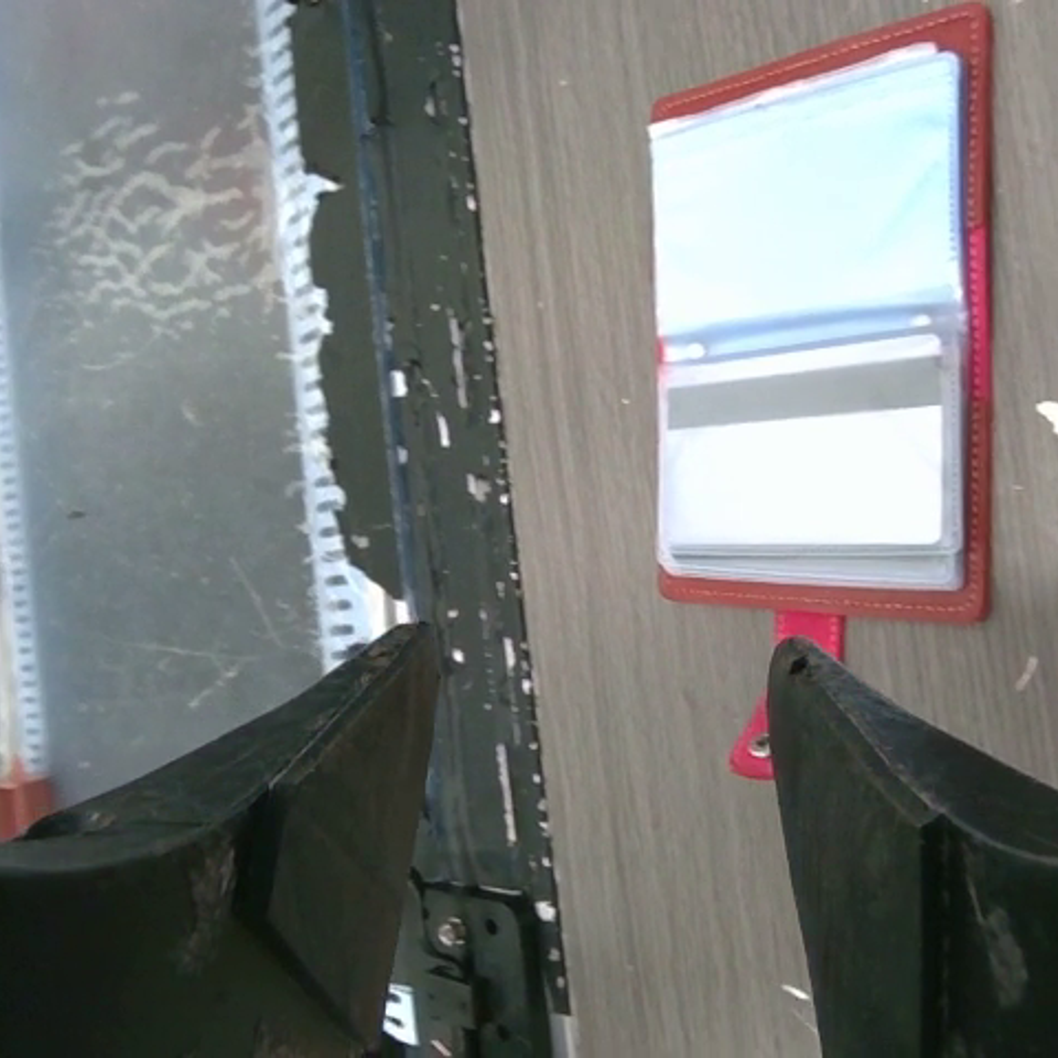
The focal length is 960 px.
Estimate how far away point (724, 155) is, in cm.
28.0
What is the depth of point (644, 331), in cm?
31.2
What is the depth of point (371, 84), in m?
0.392
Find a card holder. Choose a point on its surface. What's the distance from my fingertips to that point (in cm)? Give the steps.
Where the fingertips would meet: pixel (597, 656), depth: about 14.9 cm
Card holder: pixel (818, 155), depth: about 26.1 cm
Forward = object depth - fingertip depth = 26.1 - 14.9 = 11.2 cm
Right of the fingertips: about 5.9 cm
Down from the fingertips: about -12.4 cm
Distance = sqrt(forward^2 + right^2 + down^2) = sqrt(11.2^2 + 5.9^2 + (-12.4)^2) = 17.7 cm
